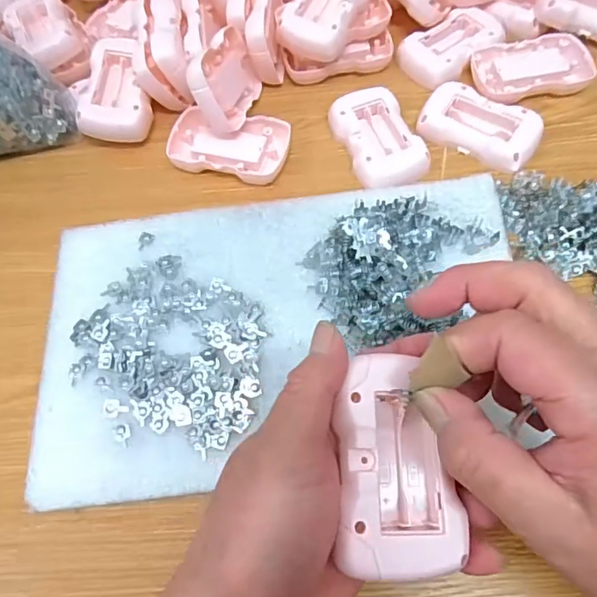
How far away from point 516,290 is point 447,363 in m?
0.04

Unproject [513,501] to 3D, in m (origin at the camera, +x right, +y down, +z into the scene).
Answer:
(0.072, 0.068, 0.169)

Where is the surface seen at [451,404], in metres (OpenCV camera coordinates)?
(0.055, 0.038, 0.183)

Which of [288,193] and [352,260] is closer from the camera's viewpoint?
[352,260]

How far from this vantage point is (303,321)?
0.32m

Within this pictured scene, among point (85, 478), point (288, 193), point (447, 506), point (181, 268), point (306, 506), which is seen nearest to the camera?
point (306, 506)

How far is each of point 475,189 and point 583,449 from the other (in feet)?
0.77

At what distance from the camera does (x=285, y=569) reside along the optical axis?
6.69 inches

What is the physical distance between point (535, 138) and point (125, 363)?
1.060ft

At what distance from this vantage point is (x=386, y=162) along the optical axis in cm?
36.2

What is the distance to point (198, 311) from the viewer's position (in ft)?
1.06

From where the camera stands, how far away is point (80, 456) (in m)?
0.29

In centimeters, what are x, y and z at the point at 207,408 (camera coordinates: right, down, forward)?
(-5.3, 6.4, 29.4)

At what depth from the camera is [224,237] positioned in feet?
1.14

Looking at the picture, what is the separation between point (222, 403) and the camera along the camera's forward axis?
0.29 meters

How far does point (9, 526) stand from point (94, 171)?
0.26m

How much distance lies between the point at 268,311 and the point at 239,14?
24.3 cm

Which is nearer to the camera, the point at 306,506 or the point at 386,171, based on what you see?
the point at 306,506

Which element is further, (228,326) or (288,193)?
(288,193)

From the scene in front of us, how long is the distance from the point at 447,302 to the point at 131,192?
0.921ft

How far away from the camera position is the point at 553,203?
345mm

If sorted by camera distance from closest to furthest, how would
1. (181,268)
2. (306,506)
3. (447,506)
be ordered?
(306,506)
(447,506)
(181,268)

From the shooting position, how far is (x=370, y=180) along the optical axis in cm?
36.1
